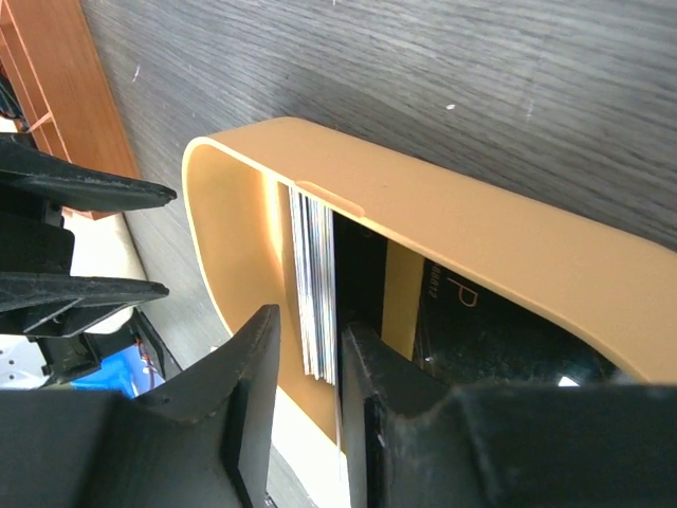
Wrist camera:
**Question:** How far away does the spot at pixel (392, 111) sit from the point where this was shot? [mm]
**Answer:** 142 millimeters.

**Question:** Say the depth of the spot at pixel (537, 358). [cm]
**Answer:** 11.2 centimeters.

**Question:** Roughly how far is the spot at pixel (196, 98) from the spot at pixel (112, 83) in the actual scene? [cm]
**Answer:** 15.1 centimeters.

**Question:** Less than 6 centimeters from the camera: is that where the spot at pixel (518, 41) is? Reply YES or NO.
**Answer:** NO.

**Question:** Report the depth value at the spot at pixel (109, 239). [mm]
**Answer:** 488 millimeters.

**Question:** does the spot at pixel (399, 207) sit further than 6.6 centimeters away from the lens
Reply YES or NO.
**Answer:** YES.

